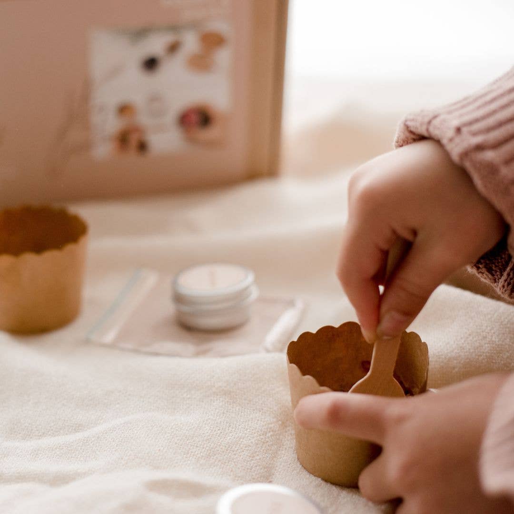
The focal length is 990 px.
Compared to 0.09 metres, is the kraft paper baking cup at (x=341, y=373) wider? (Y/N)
N.
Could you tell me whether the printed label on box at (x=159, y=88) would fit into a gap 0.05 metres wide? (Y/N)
N.
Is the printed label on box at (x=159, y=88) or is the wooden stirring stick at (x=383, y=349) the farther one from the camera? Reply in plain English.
Of the printed label on box at (x=159, y=88) and the wooden stirring stick at (x=383, y=349), the one with the larger depth is the printed label on box.
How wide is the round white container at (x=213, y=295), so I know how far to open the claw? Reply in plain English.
A gripper closing on the round white container at (x=213, y=295) needs an opening of about 0.044 metres.
